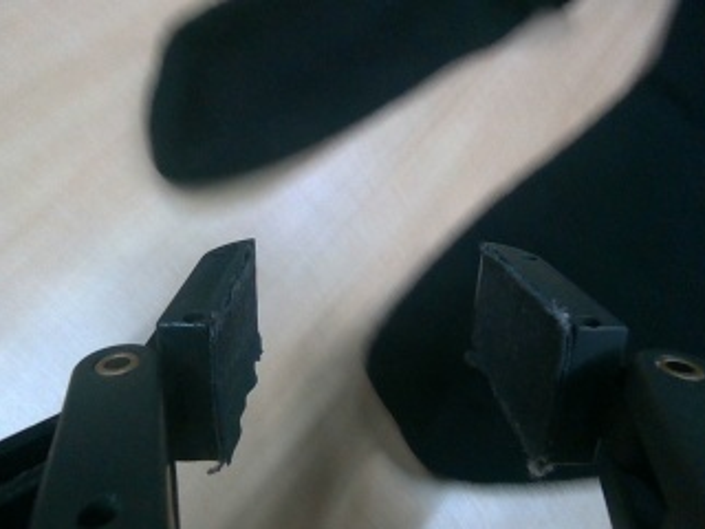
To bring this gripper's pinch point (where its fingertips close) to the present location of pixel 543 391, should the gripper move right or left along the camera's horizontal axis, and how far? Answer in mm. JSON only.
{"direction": "right", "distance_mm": 27}

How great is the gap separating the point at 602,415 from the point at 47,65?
0.186 meters

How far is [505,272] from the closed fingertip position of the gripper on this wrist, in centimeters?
3.5

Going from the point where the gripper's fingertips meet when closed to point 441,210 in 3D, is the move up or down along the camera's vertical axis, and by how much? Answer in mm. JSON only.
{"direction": "up", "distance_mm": 25}

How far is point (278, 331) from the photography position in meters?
0.131

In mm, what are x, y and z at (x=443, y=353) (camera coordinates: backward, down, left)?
(-136, 25, -25)

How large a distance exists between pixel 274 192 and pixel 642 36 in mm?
169

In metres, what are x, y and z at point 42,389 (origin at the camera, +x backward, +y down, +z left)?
(-0.116, 0.032, 0.079)

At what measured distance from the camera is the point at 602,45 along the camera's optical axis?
19.8 cm

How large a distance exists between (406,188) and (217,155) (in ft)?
0.202

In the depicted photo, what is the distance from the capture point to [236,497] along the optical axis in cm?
11.4

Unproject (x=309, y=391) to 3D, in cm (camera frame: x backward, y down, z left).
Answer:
(-12.6, 3.3, 1.2)

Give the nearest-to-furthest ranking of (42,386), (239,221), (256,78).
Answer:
1. (42,386)
2. (239,221)
3. (256,78)

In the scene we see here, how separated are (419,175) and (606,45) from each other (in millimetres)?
107

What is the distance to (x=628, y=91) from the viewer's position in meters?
0.188

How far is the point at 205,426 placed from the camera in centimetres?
7.4

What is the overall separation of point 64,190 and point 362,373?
10.3 centimetres

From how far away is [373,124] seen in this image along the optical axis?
164mm

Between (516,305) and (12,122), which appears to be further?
(12,122)

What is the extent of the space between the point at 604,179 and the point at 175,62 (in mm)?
153

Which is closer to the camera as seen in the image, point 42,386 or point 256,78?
point 42,386

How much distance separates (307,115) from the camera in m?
0.162

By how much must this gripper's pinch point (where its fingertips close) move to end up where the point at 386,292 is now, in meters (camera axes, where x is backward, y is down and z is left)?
(-0.027, 0.000, -0.007)

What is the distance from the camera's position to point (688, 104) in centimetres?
18.4

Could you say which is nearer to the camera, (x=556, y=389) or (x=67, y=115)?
(x=556, y=389)

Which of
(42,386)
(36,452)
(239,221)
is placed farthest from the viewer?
(239,221)

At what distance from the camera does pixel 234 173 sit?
0.488ft
